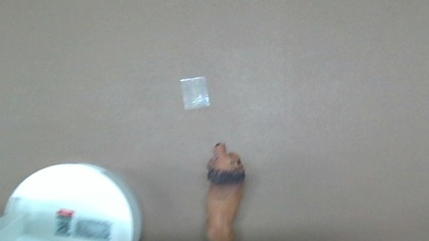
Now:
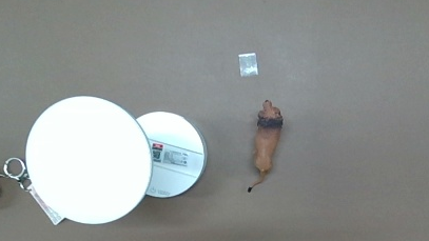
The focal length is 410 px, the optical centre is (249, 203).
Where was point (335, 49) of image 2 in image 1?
[317, 69]
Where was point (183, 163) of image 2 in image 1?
[104, 237]
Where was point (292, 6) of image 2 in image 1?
[253, 11]
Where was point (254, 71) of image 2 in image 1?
[204, 101]
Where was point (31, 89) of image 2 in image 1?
out of view
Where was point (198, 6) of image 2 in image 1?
[121, 14]
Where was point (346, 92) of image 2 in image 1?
[334, 126]
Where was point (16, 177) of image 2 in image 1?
out of view
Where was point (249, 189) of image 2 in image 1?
out of view
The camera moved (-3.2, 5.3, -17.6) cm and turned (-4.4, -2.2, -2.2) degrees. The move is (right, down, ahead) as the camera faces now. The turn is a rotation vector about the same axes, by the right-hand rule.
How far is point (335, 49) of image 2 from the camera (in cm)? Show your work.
In image 1: (317, 69)
Lens distortion: small
Without the rotation = (317, 69) rotated by (4.4, 2.2, 2.2) degrees = (341, 35)
Parallax in y = 35 - 49 = -14 px
Pixels from centre = 35 - 203 = -168 px
Depth = (focal length · move down - pixels from centre · move ahead) / parallax = (410 · 5.3 - (-168) · (-17.6)) / (-14) = (2173 - 2956.8) / (-14) = -783.8 / (-14) = 56.0 cm
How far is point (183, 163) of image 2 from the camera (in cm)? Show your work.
In image 1: (104, 237)
Lens distortion: small
Without the rotation = (104, 237) rotated by (4.4, 2.2, 2.2) degrees = (121, 200)
Parallax in x = 121 - 183 = -62 px
Pixels from centre = 121 - 249 = -128 px
Depth = (focal length · move right - pixels from centre · move ahead) / parallax = (410 · (-3.2) - (-128) · (-17.6)) / (-62) = (-1312 - 2252.8) / (-62) = -3564.8 / (-62) = 57.5 cm
